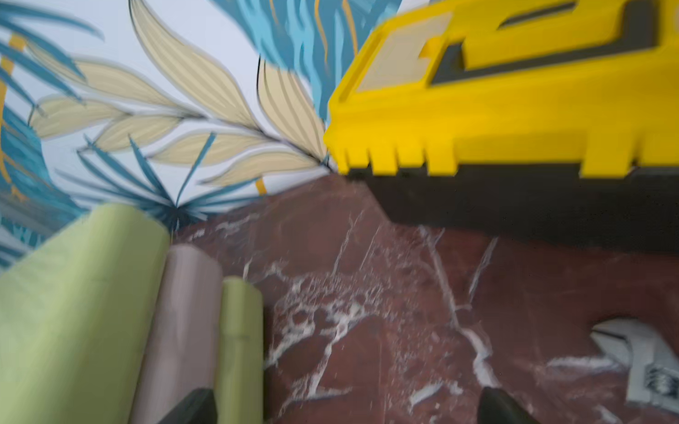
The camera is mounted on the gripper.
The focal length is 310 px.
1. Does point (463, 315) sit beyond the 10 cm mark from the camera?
yes
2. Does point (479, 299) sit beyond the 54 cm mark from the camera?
no
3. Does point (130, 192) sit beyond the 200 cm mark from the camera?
no
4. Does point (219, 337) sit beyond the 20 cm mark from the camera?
yes
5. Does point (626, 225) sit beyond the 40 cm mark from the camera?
no
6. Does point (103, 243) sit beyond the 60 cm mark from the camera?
no
